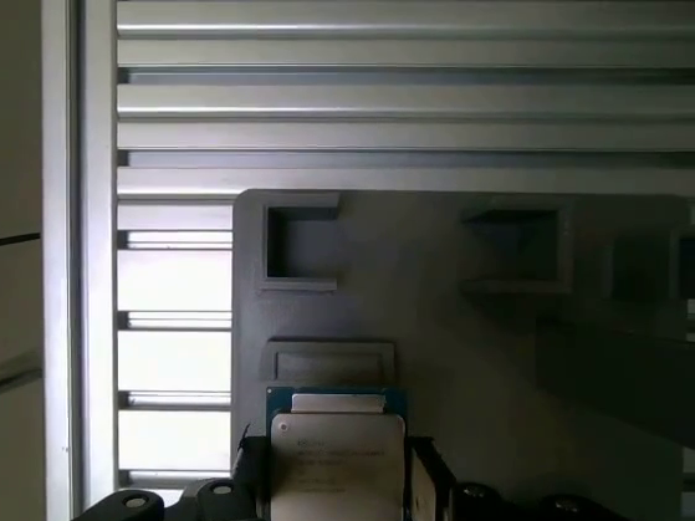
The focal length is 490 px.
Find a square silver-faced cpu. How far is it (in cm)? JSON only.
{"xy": [337, 475], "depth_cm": 15.3}
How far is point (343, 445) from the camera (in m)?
0.15
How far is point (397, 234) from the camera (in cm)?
23.1
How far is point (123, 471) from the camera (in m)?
0.24
